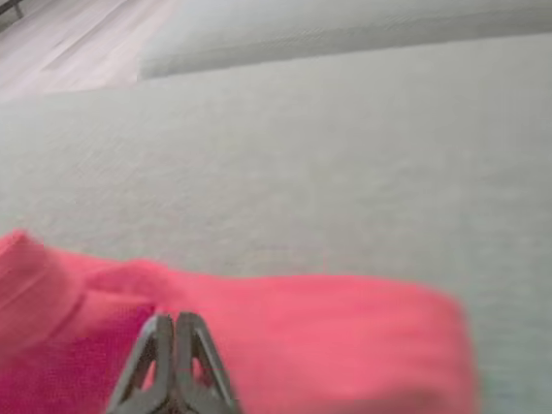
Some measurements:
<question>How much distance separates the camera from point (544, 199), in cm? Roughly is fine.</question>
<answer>20</answer>
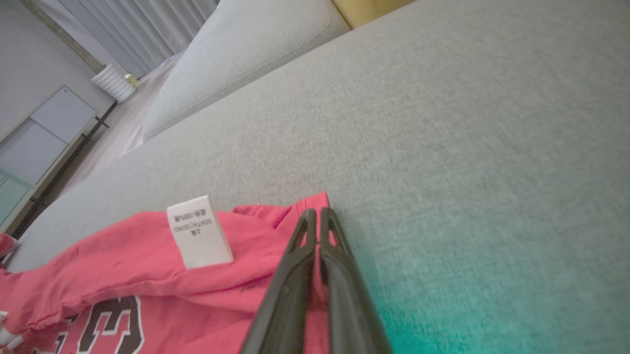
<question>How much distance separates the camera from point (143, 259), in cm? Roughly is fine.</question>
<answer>14</answer>
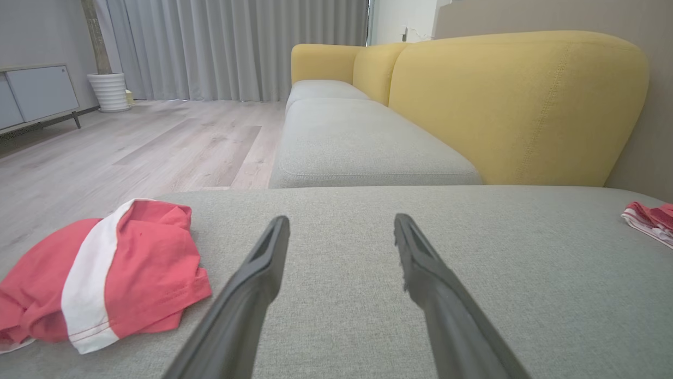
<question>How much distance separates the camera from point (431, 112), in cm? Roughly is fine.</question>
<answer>110</answer>
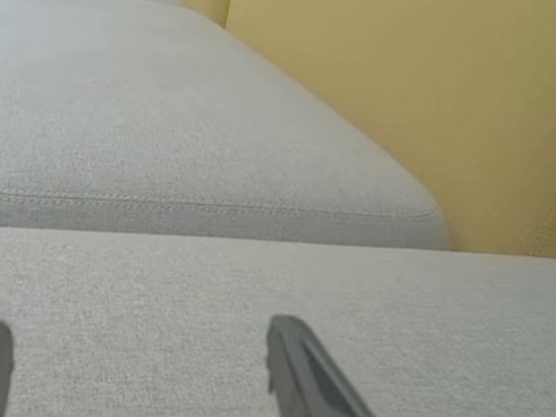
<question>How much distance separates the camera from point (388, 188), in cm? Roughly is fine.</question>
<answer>72</answer>
